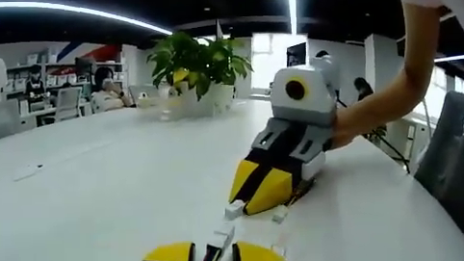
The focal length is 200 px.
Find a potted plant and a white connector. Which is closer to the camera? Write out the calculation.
Potted plant: at (192, 65), depth ≈ 62.3 cm
White connector: at (234, 210), depth ≈ 16.4 cm
Comparison: 16.4 < 62.3
Answer: white connector
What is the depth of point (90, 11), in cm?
285.7
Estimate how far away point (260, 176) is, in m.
0.20
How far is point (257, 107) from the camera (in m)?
1.10
